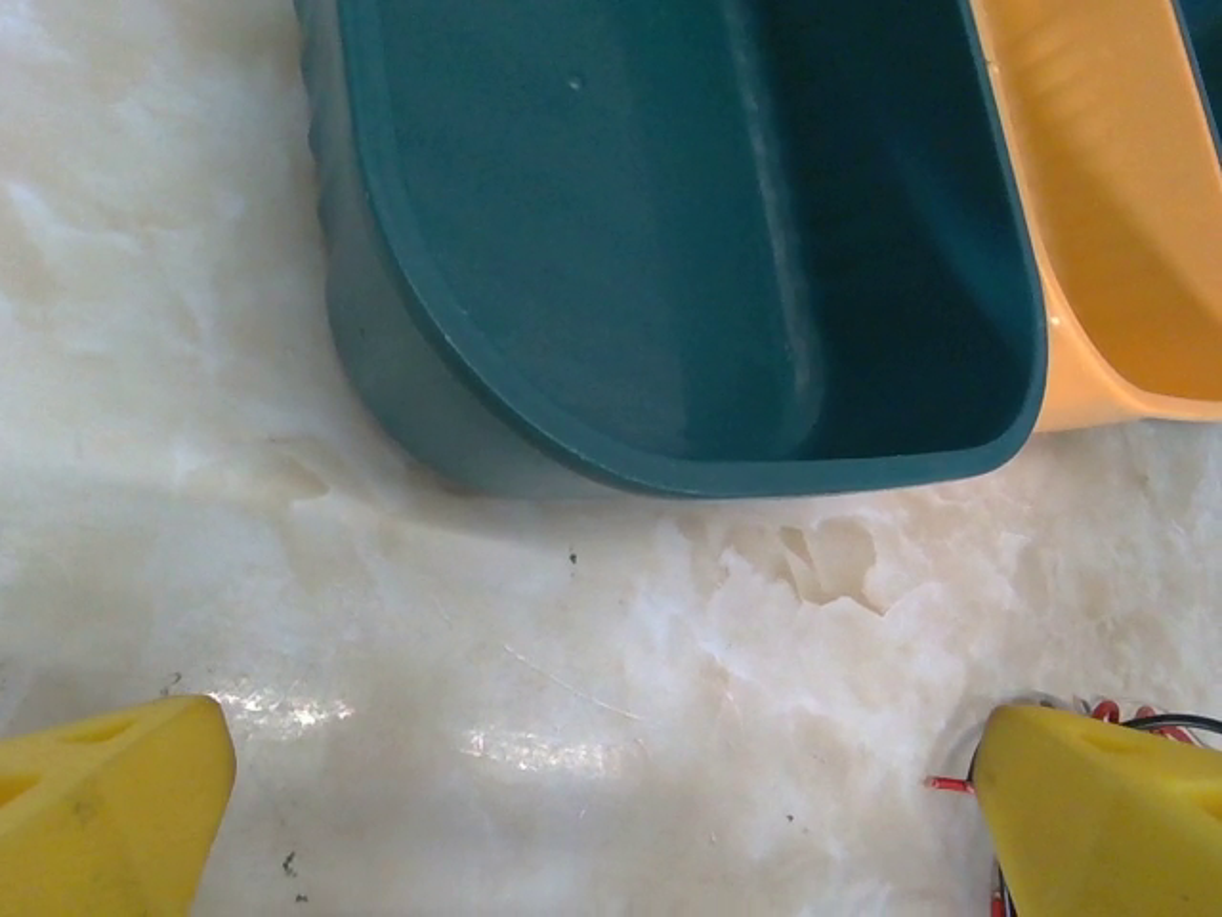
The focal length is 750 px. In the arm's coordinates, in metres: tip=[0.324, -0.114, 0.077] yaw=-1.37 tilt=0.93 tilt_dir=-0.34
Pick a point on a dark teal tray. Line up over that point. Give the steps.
Dark teal tray: at (411, 411)
Where the gripper would land: (416, 722)
Offset right in the image: about -0.016 m
Offset up in the image: about 0.051 m
Image right, in the arm's axes = (cos(yaw), sin(yaw)) = (cos(-1.37), sin(-1.37)) = (0.199, -0.980)
Image up, in the arm's axes = (-sin(yaw), cos(yaw)) = (0.980, 0.199)
Move = offset right * image right + offset up * image up = -0.016 * (0.199, -0.980) + 0.051 * (0.980, 0.199) = (0.047, 0.026) m
Target = tip + move = (0.324, -0.114) + (0.047, 0.026) = (0.371, -0.088) m
Length of the move = sqrt(0.047^2 + 0.026^2) = 0.054 m
Lined up before the move (within 0.02 m)? 0.054 >= 0.02, so no
